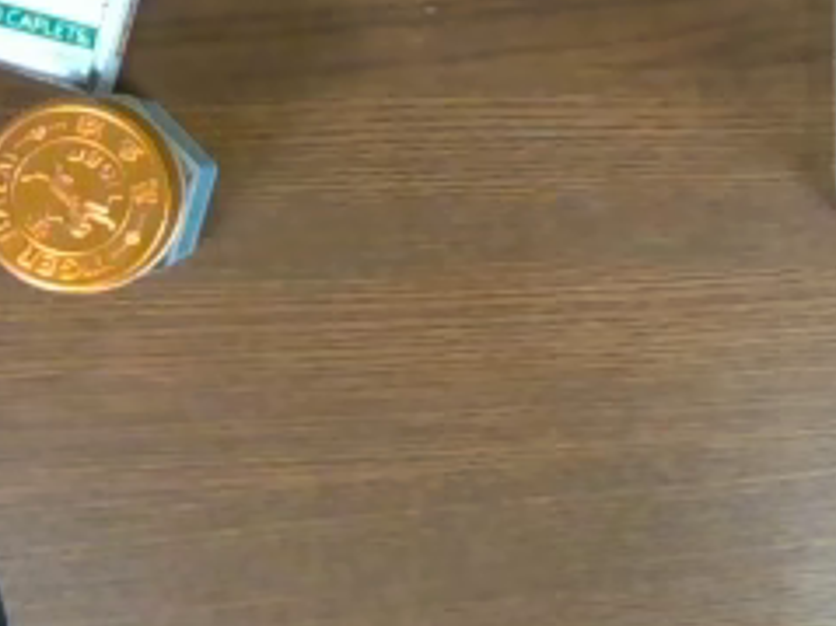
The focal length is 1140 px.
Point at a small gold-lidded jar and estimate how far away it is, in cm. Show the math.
Pixel: (92, 190)
Edges: (96, 99), (96, 292)
Size in pixels = 292 - 99 = 193 px
Real size ~ 3.9 cm
Distance from the camera = focal length * real size / size in pixels = 1140 * 3.9 / 193 = 23.0 cm
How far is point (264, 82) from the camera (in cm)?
28.2
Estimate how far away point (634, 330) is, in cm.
29.6
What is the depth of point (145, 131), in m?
0.230
